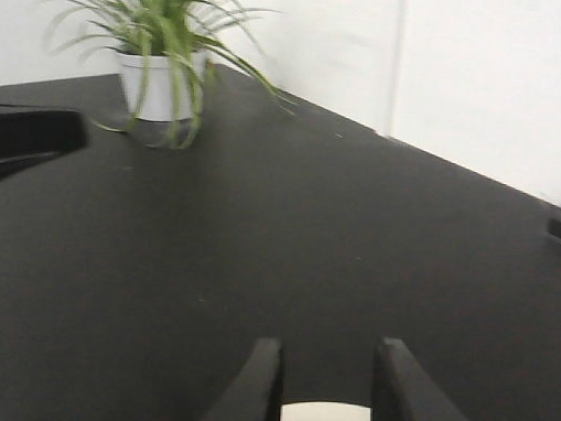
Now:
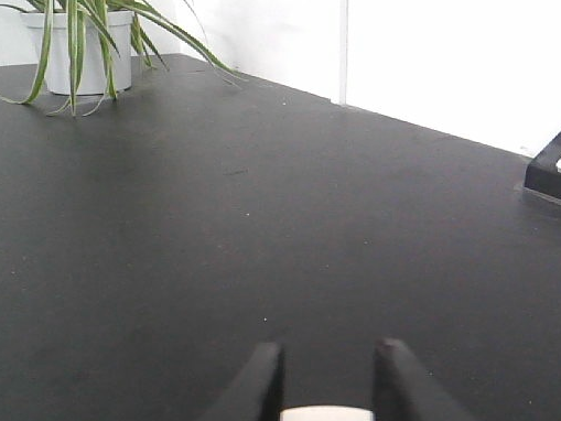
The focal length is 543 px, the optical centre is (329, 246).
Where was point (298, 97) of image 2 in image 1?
[348, 127]
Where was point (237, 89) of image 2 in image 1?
[294, 116]
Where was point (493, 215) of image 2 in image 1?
[526, 257]
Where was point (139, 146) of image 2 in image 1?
[244, 184]
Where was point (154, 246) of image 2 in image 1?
[300, 284]
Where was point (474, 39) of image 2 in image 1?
[506, 103]
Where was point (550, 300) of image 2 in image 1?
out of view
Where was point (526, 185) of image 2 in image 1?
[547, 231]
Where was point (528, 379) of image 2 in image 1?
out of view
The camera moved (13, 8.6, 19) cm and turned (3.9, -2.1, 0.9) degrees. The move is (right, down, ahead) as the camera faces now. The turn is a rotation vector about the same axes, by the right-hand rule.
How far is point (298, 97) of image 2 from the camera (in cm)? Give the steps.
Same point in image 1: (348, 127)
Lens distortion: small
Without the rotation = (348, 127) rotated by (-3.9, 2.1, -0.9) degrees = (366, 165)
Parallax in x = 366 − 298 = 68 px
Pixels from centre = 366 − 329 = 37 px
Depth = (focal length × move right − pixels from centre × move ahead) ÷ parallax = (543 × 13 − 37 × 19) ÷ 68 = (7059 − 703) ÷ 68 = 6356 ÷ 68 = 93.5 cm
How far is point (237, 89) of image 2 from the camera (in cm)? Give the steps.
Same point in image 1: (294, 116)
Lens distortion: small
Without the rotation = (294, 116) rotated by (-3.9, 2.1, -0.9) degrees = (313, 155)
Parallax in x = 313 − 237 = 76 px
Pixels from centre = 313 − 329 = -16 px
Depth = (focal length × move right − pixels from centre × move ahead) ÷ parallax = (543 × 13 − (-16) × 19) ÷ 76 = (7059 − (-304)) ÷ 76 = 7363 ÷ 76 = 96.9 cm
